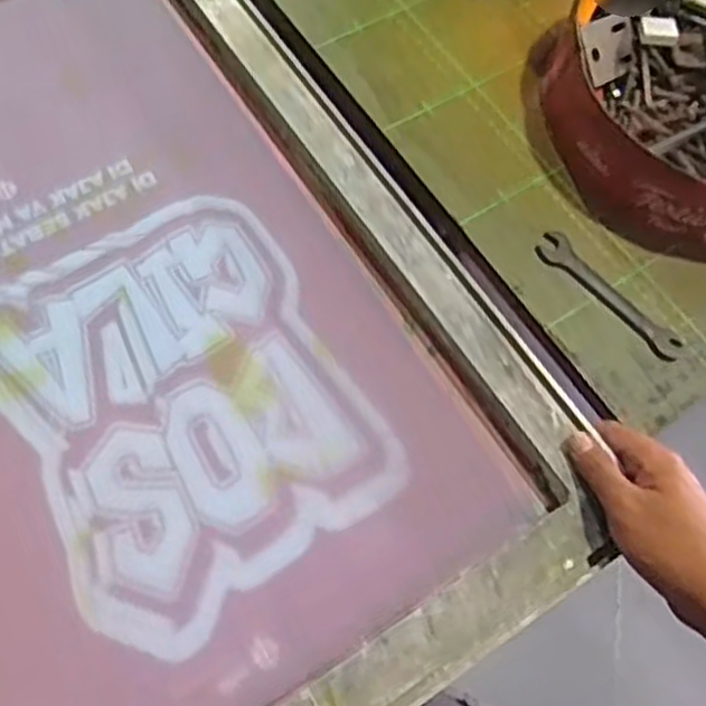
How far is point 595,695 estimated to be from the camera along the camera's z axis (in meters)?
1.422

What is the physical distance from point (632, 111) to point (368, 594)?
1.404 feet

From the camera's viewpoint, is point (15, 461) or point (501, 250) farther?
point (501, 250)

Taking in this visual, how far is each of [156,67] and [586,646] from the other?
1.169 m

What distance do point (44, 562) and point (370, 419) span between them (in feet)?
0.738

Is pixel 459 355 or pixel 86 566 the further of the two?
pixel 459 355

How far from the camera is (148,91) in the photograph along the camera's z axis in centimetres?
62.8

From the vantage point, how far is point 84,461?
0.528m

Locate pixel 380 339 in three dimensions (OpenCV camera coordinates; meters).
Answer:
(0.019, -0.010, 0.587)

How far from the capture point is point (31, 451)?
0.523m

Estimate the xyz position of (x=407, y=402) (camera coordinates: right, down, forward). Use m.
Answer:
(0.036, 0.032, 0.574)

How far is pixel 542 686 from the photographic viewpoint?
144.6cm

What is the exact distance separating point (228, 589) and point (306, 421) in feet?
0.380

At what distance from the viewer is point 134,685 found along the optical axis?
49.1 cm

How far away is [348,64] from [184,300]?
261mm

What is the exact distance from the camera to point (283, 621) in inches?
20.13

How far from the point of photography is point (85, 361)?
55.1 cm

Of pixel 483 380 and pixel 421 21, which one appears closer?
pixel 483 380

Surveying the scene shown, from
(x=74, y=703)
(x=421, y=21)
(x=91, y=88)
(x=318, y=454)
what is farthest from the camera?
(x=421, y=21)

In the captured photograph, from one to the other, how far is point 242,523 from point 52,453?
5.13 inches

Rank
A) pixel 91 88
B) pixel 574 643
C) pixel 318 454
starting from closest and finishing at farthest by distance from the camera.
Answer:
pixel 318 454 < pixel 91 88 < pixel 574 643

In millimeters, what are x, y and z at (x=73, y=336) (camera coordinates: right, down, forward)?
(-194, -11, 555)

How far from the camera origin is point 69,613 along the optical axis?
49.7cm
